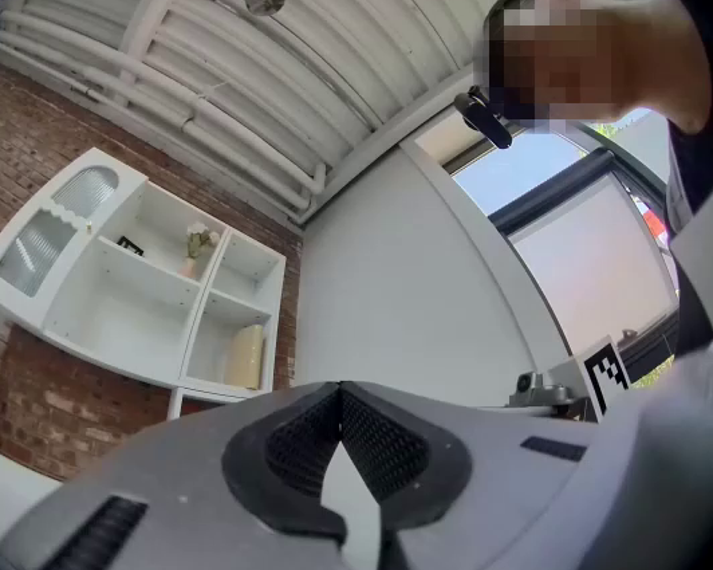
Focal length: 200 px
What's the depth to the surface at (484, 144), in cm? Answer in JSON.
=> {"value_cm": 127.1}
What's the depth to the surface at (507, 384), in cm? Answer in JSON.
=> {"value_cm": 50.1}
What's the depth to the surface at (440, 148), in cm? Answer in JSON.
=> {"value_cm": 133.7}
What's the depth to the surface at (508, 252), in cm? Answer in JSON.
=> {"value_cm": 62.8}
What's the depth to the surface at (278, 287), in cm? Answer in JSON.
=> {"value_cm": 88.8}
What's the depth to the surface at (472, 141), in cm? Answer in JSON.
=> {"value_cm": 129.4}
